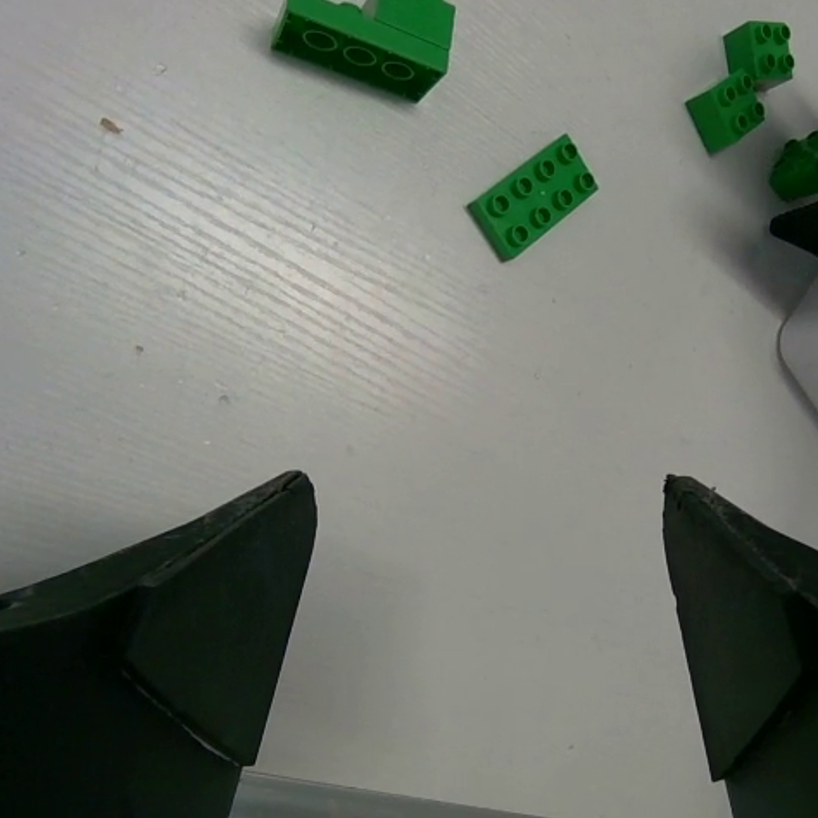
Prompt: To tow the green lego seen at column 551, row 183 over to the green brick seen at column 758, row 45, which way should the robot drag it, left or right?
Response: Right.

Prompt: Would choosing the green brick seen at column 758, row 45 be an error if the request was for whichever of the green brick seen at column 758, row 45 and the green lego seen at column 551, row 183 is further left in the image?
Response: Yes.

Prompt: Sliding a ruler held flat across the picture from its bottom edge upward, which of the green brick seen at column 758, row 45 or the green lego seen at column 551, row 183 does the ruler reach first?
Response: The green lego.

